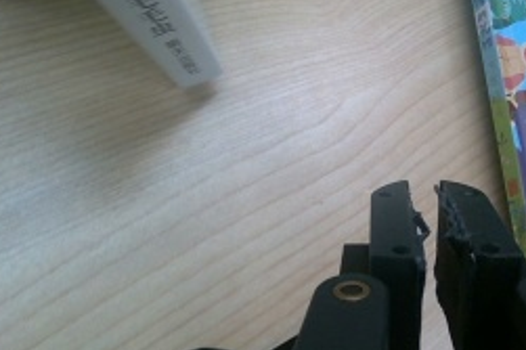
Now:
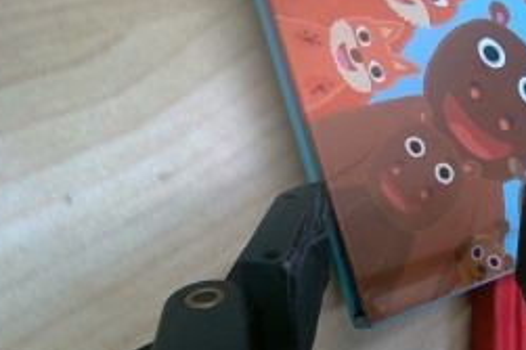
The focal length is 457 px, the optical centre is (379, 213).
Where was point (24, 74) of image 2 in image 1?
[296, 130]
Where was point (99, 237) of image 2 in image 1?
[338, 224]
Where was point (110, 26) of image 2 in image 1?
[334, 99]
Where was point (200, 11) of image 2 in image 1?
[379, 87]
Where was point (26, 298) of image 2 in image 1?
[307, 256]
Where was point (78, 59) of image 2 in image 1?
[321, 120]
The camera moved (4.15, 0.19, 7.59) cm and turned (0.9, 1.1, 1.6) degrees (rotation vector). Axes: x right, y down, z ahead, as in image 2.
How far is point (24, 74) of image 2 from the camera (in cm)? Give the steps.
Same point in image 1: (296, 130)
Lens distortion: small
With the camera's turn undone = (296, 130) rotated by (-0.9, -1.1, -1.6) degrees = (285, 140)
Parallax in x = 285 - 24 = 261 px
Pixels from centre = 285 - 379 = -94 px
Depth = (focal length × move right - pixels from centre × move ahead) / parallax = (457 × 4.15 - (-94) × 7.59) / 261 = (1896.55 - (-713.46)) / 261 = 2610.01 / 261 = 10.0 cm
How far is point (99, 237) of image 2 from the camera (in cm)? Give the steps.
Same point in image 1: (338, 224)
Lens distortion: small
With the camera's turn undone = (338, 224) rotated by (-0.9, -1.1, -1.6) degrees = (330, 232)
Parallax in x = 330 - 99 = 231 px
Pixels from centre = 330 - 379 = -49 px
Depth = (focal length × move right - pixels from centre × move ahead) / parallax = (457 × 4.15 - (-49) × 7.59) / 231 = (1896.55 - (-371.91)) / 231 = 2268.46 / 231 = 9.8 cm
